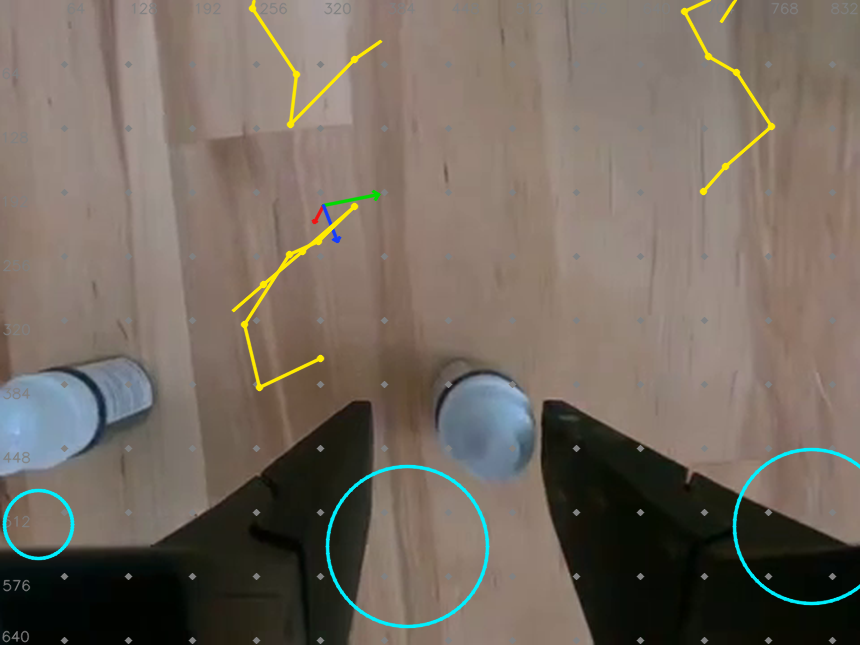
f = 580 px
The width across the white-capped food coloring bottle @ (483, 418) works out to 1.8 cm.
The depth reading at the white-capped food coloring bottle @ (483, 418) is 10.1 cm.
